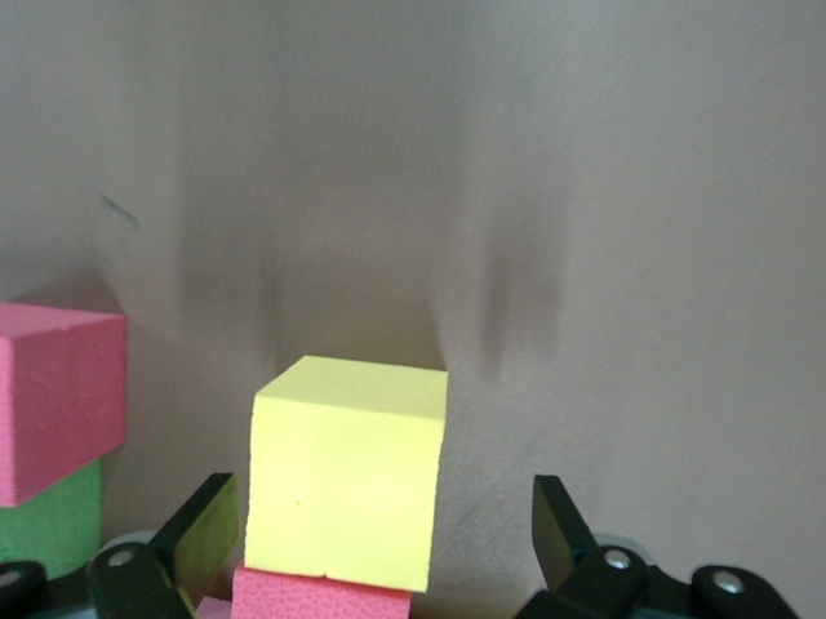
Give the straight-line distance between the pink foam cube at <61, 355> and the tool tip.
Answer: 13.3 cm
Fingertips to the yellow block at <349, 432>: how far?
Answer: 2.9 cm
